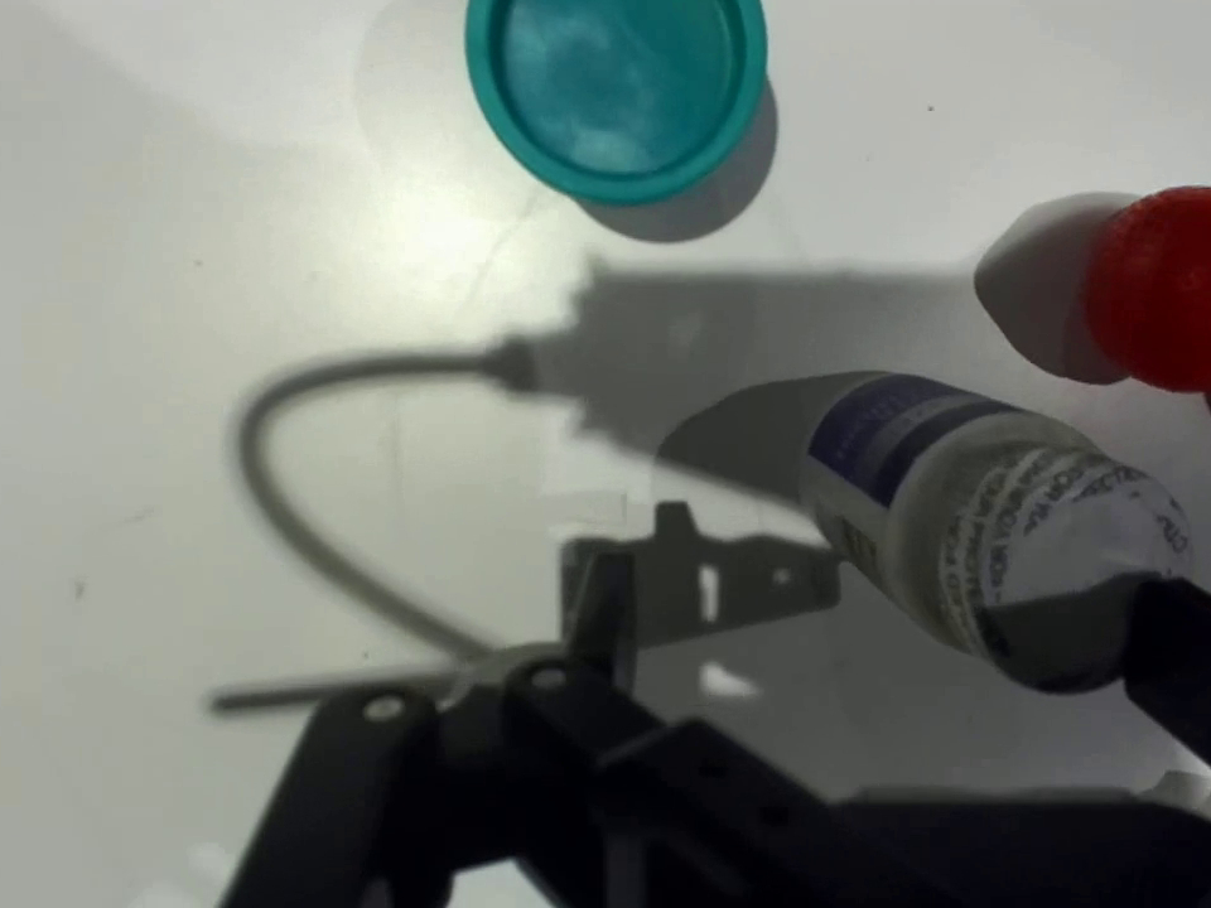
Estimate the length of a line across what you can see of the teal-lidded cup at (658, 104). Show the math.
True span ≈ 4.8 cm
Edges: (477, 104), (761, 104)
Apparent span = 761 - 477 = 284 px
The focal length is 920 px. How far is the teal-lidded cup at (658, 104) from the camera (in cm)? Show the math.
Depth = focal length × true span / apparent span = 920 × 4.8 / 284 = 15.5 cm
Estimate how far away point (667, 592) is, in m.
0.23
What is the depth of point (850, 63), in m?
0.21
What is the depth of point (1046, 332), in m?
0.23
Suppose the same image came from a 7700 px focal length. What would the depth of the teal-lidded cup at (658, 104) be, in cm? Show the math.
Depth = focal length × true span / apparent span = 7700 × 4.8 / 284 = 130.1 cm
